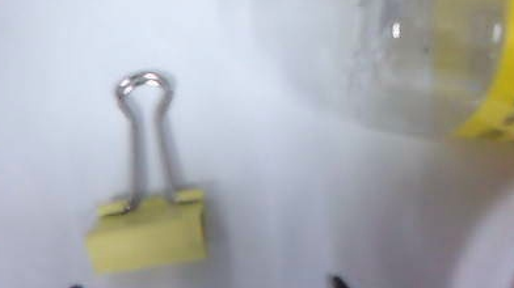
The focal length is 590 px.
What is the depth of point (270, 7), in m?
0.17
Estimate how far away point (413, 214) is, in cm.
14.5
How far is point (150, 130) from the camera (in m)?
0.15
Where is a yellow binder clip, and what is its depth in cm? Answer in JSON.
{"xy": [140, 232], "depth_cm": 13.3}
